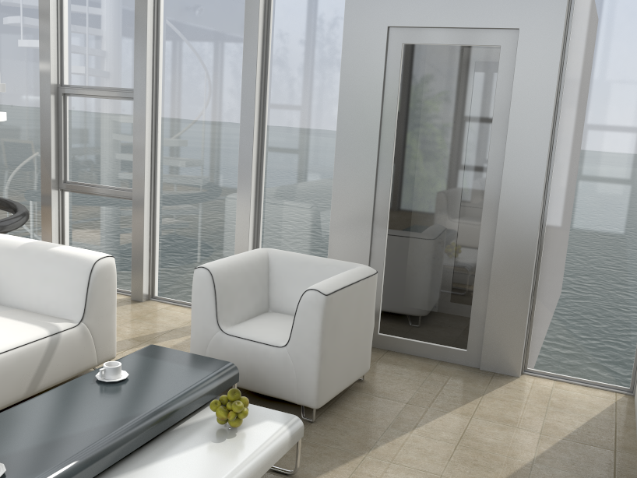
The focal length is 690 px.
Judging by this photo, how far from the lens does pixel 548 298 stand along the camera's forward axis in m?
4.28

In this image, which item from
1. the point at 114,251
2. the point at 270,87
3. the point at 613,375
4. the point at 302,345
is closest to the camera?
the point at 302,345

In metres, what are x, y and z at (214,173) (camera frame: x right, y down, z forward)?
(-0.77, -0.49, 5.11)

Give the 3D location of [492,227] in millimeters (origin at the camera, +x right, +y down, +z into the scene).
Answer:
(1076, -70, 4264)

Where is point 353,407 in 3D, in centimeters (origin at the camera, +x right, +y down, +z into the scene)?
(19, 91, 372)

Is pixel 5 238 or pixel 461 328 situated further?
pixel 461 328

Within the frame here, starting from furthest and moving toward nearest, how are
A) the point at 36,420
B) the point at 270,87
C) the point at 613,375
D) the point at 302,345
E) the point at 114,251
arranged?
the point at 114,251, the point at 270,87, the point at 613,375, the point at 302,345, the point at 36,420

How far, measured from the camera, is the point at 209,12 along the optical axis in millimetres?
4936

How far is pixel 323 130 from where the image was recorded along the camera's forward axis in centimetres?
472

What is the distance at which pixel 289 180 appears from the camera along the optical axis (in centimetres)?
488

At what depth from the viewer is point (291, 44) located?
4.72m

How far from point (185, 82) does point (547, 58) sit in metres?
2.56

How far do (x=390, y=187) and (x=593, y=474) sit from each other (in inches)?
82.9

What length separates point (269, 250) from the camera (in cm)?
420

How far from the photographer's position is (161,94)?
520 cm

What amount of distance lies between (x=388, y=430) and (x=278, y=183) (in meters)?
2.08

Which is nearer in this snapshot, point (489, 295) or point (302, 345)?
point (302, 345)

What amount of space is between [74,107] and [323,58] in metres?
2.18

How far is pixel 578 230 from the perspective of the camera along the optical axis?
4.15 meters

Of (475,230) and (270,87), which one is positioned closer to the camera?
(475,230)

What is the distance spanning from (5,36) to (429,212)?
3832 mm

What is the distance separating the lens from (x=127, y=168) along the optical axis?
17.8ft

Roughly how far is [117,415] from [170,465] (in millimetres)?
292
